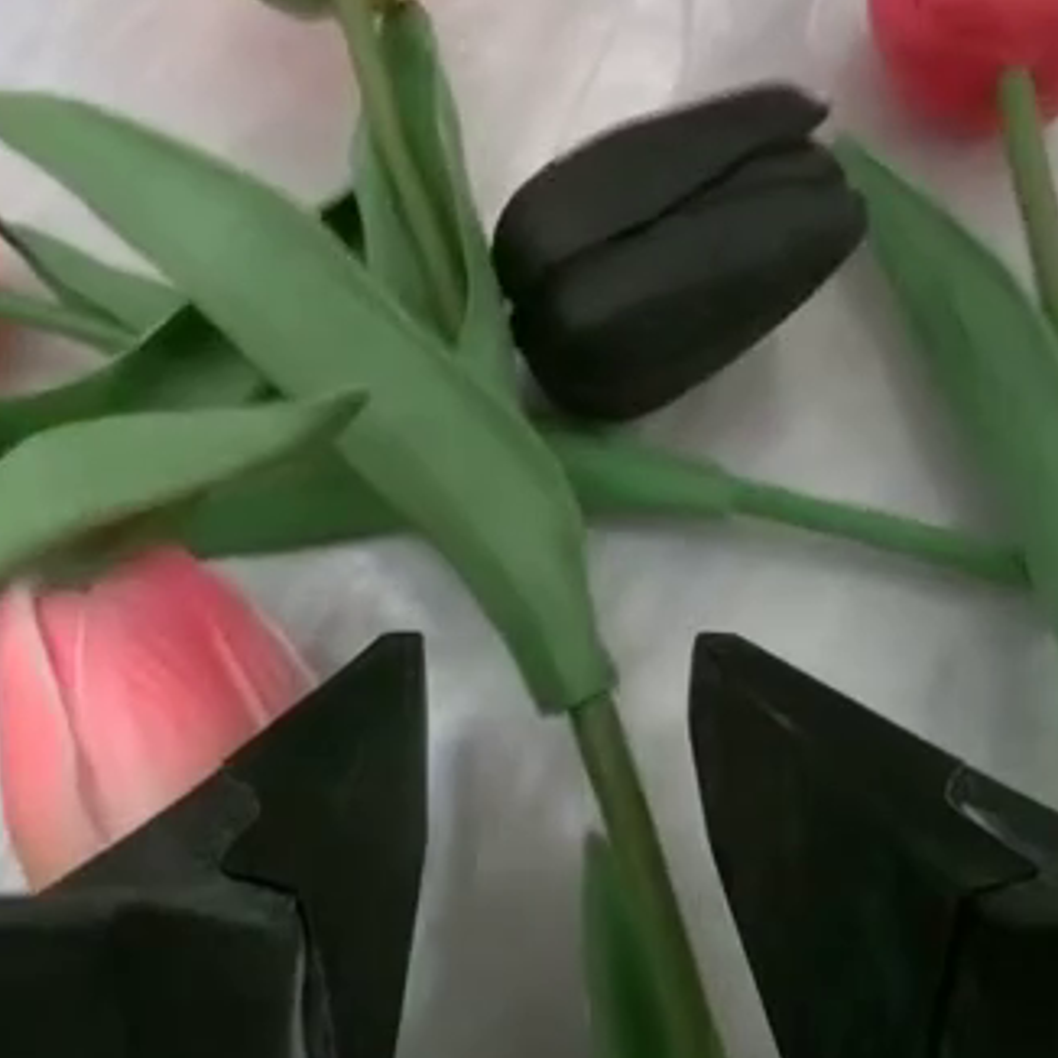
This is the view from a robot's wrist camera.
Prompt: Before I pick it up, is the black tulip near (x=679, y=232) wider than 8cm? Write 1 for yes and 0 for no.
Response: 0

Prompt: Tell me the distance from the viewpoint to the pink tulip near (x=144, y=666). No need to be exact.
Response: 10cm

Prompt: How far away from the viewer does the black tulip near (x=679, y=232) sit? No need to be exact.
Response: 12cm

